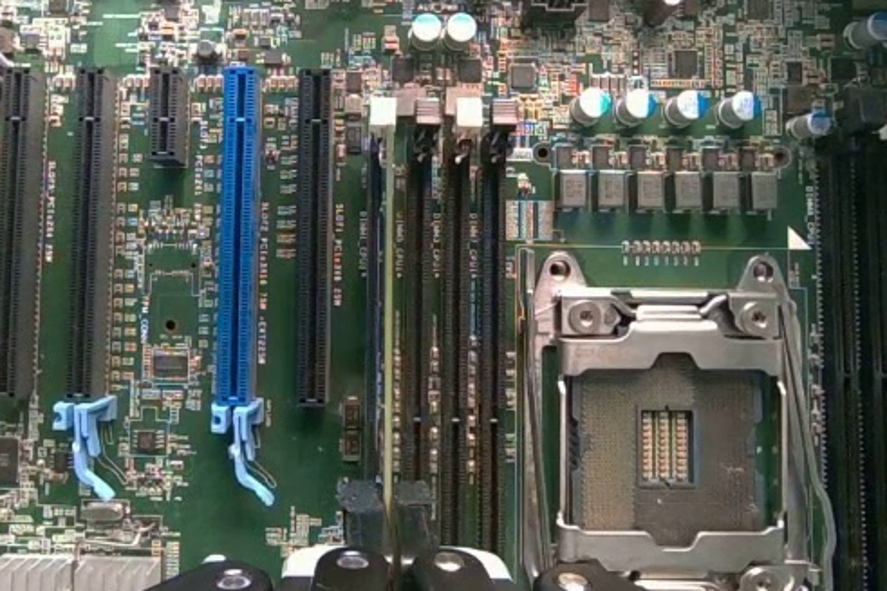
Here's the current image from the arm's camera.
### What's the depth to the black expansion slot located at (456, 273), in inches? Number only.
7.7

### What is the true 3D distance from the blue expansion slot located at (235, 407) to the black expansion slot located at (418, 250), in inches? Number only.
2.5

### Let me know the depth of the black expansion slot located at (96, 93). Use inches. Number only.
7.7

